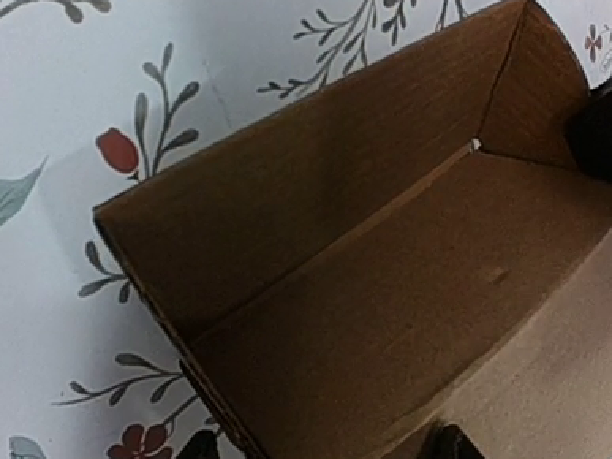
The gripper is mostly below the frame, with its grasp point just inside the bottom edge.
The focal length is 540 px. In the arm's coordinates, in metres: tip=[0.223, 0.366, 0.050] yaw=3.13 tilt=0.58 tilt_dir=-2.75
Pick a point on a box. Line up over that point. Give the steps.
Box: pixel (391, 261)
Going straight down, the gripper lands at: (324, 454)
Error right in the picture ≈ 0.035 m
Error up in the picture ≈ 0.024 m
Picture right, in the arm's axes = (cos(yaw), sin(yaw)) = (cos(3.13), sin(3.13)) = (-1.000, 0.012)
Picture up, in the arm's axes = (-sin(yaw), cos(yaw)) = (-0.012, -1.000)
Move = error right · picture right + error up · picture up = 0.035 · (-1.000, 0.012) + 0.024 · (-0.012, -1.000) = (-0.035, -0.024) m
New position = tip + move = (0.223, 0.366) + (-0.035, -0.024) = (0.188, 0.342) m
Length of the move = √((-0.035)² + (-0.024)²) = 0.042 m
Lined up before the move (within 0.02 m)? 0.042 ≥ 0.02, so no
